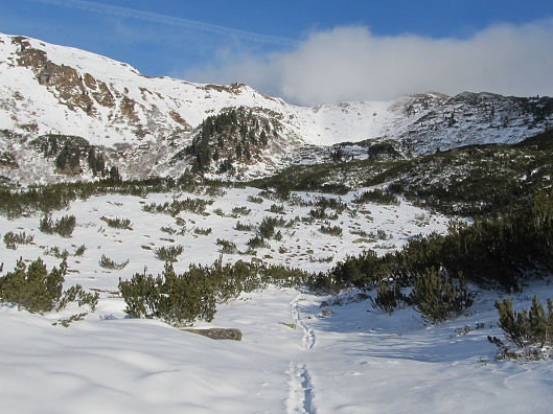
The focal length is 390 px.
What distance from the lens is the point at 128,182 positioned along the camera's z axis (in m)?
22.1

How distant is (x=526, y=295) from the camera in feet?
19.1

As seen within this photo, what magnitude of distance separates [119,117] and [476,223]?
6299cm

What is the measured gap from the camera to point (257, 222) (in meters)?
17.5

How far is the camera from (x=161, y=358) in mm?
3791

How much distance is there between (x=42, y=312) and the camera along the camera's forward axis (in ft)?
17.0

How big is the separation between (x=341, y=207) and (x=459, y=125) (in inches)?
2345

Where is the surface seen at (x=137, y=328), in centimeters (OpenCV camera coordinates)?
(-170, 150, 499)

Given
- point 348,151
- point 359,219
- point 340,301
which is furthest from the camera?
point 348,151

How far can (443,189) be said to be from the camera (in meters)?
27.9

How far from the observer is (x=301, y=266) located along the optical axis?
43.7ft

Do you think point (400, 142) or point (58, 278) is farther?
point (400, 142)

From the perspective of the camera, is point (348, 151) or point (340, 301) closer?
point (340, 301)

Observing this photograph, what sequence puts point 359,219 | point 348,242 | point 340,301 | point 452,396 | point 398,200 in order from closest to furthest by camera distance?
point 452,396, point 340,301, point 348,242, point 359,219, point 398,200

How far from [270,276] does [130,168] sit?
45.7 metres

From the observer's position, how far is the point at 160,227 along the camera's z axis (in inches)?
586

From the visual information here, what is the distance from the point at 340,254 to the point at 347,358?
10116 mm

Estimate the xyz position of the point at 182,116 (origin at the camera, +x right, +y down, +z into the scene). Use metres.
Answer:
(-16.25, -15.80, 70.45)

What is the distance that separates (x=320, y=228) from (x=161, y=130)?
5093 centimetres

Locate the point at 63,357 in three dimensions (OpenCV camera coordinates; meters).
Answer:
(-1.66, 1.18, 3.22)

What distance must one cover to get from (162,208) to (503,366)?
14860mm

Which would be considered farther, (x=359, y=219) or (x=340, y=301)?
(x=359, y=219)

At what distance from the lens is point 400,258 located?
32.1 ft
